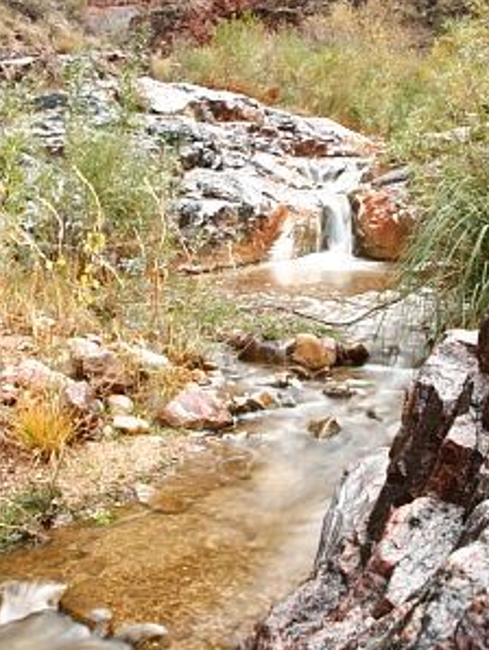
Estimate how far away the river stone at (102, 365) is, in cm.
400.4
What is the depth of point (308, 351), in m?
4.72
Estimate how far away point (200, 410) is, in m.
3.86
